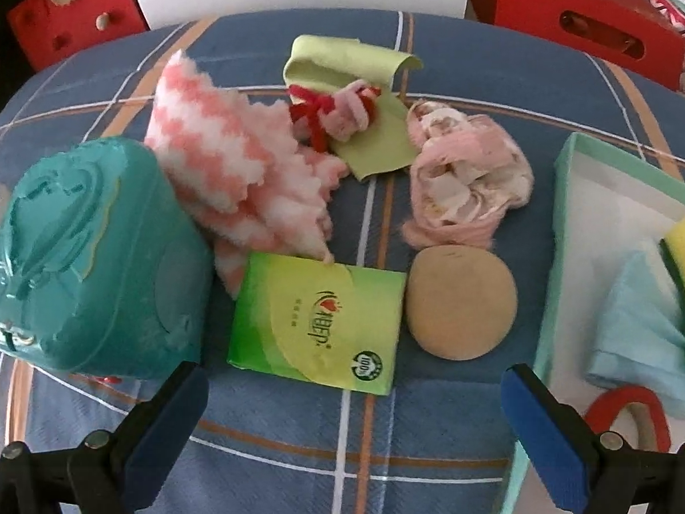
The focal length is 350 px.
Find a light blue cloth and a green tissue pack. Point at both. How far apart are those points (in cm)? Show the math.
Light blue cloth: pixel (641, 342), depth ≈ 11.0 cm
Green tissue pack: pixel (314, 321), depth ≈ 12.7 cm
Offset across the image ≈ 13.9 cm
Depth offset = 12.7 - 11.0 = 1.7 cm
Straight-line distance = √(offset across the image² + depth offset²) = √(13.9² + 1.7²) = 14.0 cm
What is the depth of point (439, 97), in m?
0.210
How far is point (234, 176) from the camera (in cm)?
12.7
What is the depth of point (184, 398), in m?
0.087
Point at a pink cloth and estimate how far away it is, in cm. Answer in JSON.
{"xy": [470, 172], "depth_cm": 14.4}
